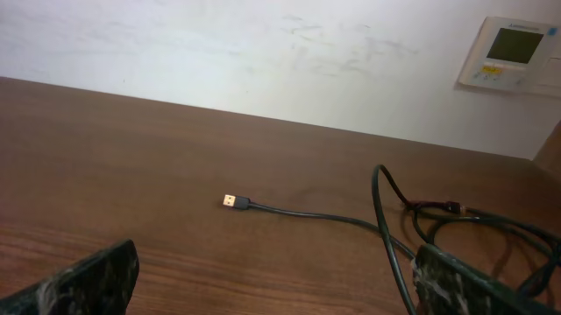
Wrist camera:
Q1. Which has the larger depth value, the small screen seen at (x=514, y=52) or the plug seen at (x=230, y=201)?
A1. The small screen is more distant.

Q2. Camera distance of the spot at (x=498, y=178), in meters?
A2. I'd estimate 0.535m.

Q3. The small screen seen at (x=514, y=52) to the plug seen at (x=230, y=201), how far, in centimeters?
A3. Around 58.0cm.

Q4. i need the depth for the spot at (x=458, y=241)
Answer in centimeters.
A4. 36.6cm, roughly.

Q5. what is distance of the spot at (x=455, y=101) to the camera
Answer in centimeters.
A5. Looks like 58.2cm.

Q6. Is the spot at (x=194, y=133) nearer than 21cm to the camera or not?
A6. No

